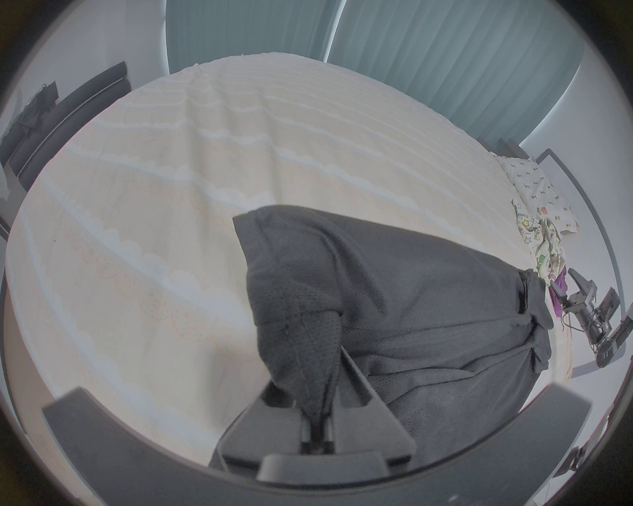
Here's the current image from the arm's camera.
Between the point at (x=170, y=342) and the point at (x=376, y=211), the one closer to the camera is the point at (x=170, y=342).
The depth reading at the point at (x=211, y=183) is 121 mm.
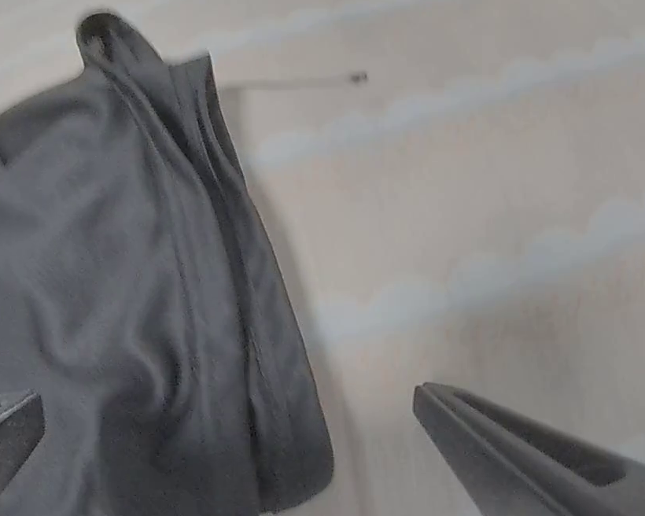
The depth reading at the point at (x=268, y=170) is 167 mm.
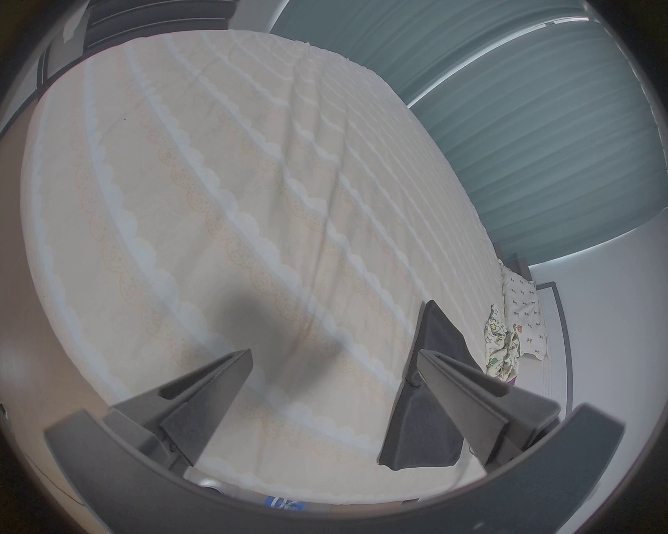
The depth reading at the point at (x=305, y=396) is 127 mm.
